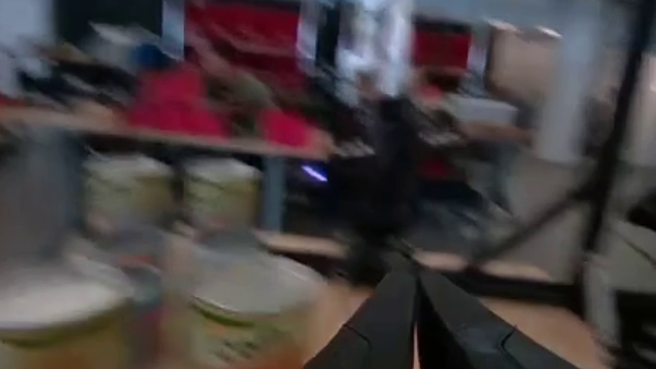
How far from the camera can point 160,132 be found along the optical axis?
249.7 centimetres

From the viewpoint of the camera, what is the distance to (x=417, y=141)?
0.621 m

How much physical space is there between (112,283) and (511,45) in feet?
16.320

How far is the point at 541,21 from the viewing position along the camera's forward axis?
456.1cm

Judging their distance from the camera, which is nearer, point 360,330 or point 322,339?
point 360,330

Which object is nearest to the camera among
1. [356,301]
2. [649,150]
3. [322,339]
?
[322,339]

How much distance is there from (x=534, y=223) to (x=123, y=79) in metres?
4.126

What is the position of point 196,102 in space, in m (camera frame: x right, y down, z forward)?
(-0.650, -0.408, 2.528)

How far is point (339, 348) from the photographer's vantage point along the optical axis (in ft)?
0.220

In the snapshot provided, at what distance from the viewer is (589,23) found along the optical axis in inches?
178.02

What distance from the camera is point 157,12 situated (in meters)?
4.637

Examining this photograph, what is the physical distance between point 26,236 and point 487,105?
9.138ft

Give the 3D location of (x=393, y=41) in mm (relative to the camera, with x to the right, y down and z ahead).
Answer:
(299, -640, 2183)

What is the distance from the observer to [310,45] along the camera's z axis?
4.182 m

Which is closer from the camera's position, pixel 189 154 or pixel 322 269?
pixel 322 269

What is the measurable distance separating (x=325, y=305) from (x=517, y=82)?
455.9 cm

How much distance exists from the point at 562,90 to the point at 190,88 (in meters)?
3.746

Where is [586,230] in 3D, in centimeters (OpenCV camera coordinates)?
(43.8, 7.8, 77.4)

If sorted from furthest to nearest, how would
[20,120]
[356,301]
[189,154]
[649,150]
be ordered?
[649,150] > [189,154] > [20,120] > [356,301]

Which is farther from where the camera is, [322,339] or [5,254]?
[5,254]

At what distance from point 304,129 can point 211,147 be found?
0.486 metres

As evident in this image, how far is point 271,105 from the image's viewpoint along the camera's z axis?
2.592 m

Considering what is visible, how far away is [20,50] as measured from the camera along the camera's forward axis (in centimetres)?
451.2
